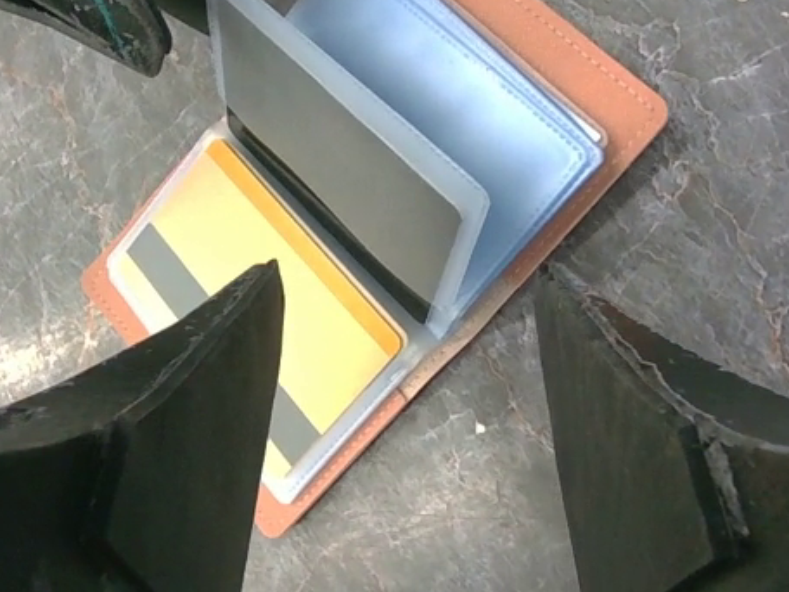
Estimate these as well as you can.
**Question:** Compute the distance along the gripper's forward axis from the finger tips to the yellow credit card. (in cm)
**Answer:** 5

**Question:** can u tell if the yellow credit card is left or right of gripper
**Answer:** left

